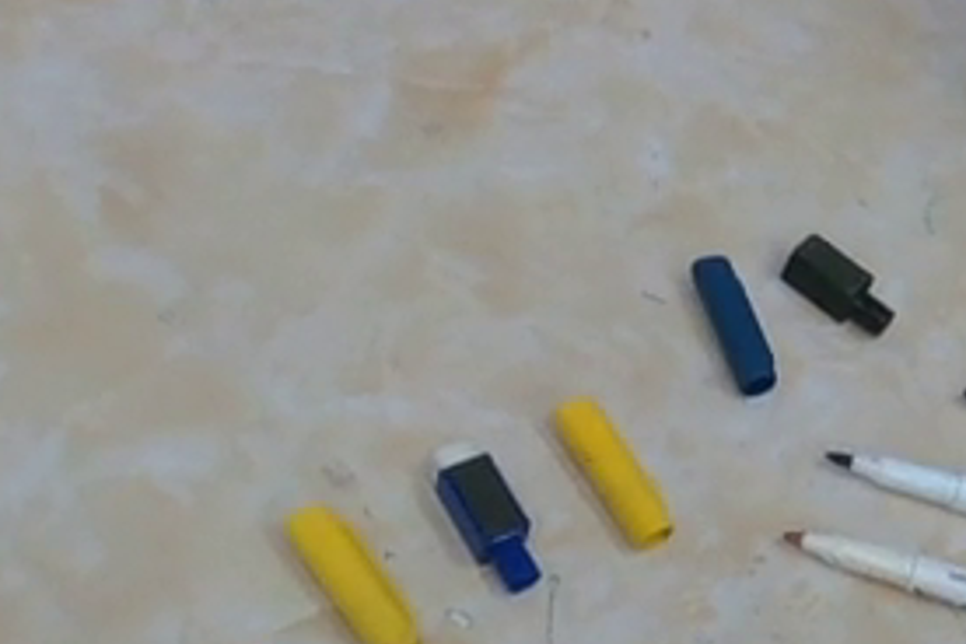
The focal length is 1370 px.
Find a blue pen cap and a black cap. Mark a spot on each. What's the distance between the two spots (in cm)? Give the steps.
Blue pen cap: at (719, 285), depth ≈ 37.9 cm
Black cap: at (820, 274), depth ≈ 38.9 cm
Gap across the image ≈ 2.9 cm
Depth gap = 38.9 − 37.9 = 1.0 cm
Straight-line distance = √(gap across the image² + depth gap²) = √(2.9² + 1.0²) = 3.1 cm
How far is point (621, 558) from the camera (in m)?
0.34
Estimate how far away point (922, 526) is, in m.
0.36
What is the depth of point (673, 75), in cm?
43.4
